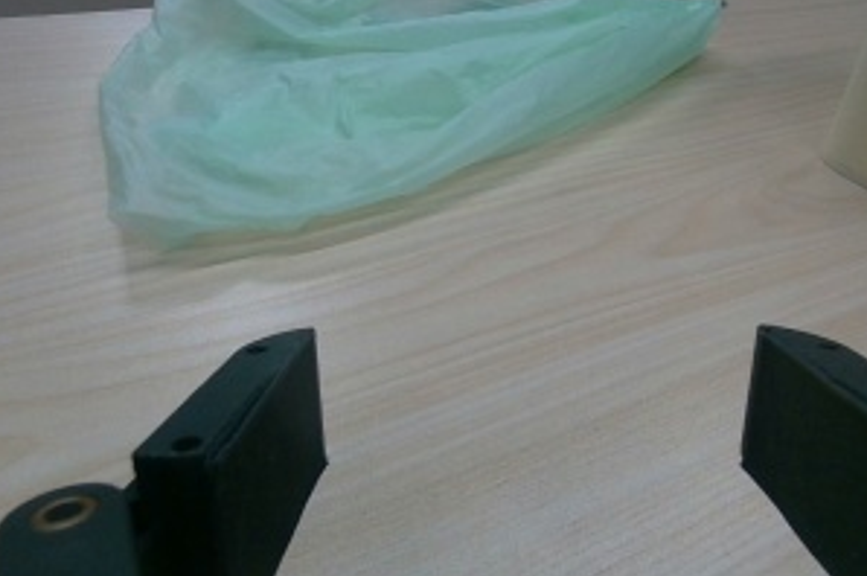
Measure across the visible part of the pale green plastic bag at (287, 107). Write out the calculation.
Real size ~ 23.8 cm
Edges: (103, 107), (615, 107)
Size in pixels = 615 - 103 = 512 px
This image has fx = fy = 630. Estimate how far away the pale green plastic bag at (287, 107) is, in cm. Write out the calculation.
Distance from the camera = focal length * real size / size in pixels = 630 * 23.8 / 512 = 29.3 cm
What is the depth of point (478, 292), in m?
0.215
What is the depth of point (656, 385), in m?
0.188
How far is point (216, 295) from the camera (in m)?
0.204
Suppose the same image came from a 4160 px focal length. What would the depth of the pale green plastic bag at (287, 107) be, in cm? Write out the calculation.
Distance from the camera = focal length * real size / size in pixels = 4160 * 23.8 / 512 = 193.4 cm
